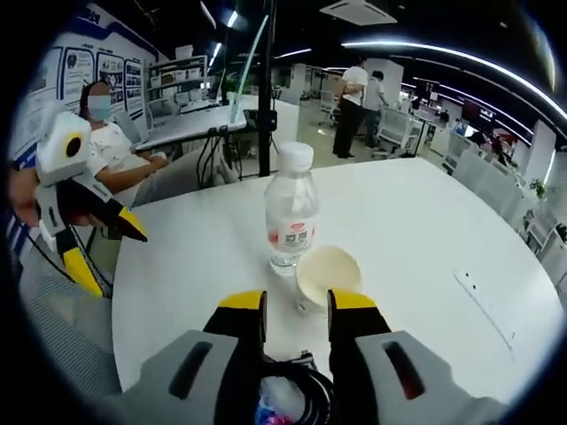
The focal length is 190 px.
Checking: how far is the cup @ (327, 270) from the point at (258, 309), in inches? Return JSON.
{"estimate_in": 4.5}
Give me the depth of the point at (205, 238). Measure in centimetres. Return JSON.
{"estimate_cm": 29.4}
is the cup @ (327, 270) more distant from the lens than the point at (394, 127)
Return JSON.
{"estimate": false}
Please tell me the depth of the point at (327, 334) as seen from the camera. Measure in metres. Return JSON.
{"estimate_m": 0.185}
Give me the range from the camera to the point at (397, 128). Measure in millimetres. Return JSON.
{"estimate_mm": 2317}
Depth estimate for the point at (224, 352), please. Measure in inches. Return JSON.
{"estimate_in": 1.8}
